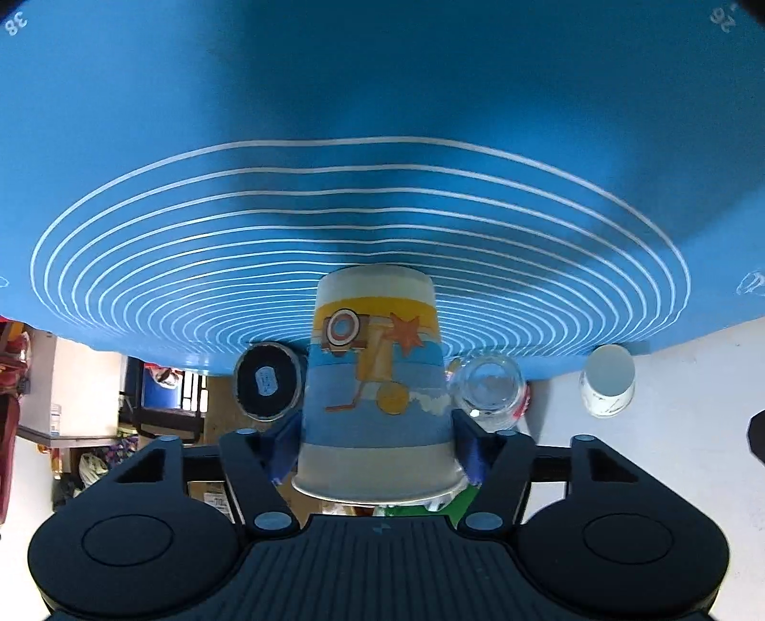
**Can I get the width of the white paper cup at pixel [378, 436]? Round it.**
approximately 5 cm

**Checking: how far is the white label at pixel [267, 382] from the white paper cup at pixel [378, 436]? Round it.**
approximately 19 cm

**Which of these is closer to the viewer: the white paper cup at pixel [378, 436] or the white label at pixel [267, 382]?**
the white paper cup

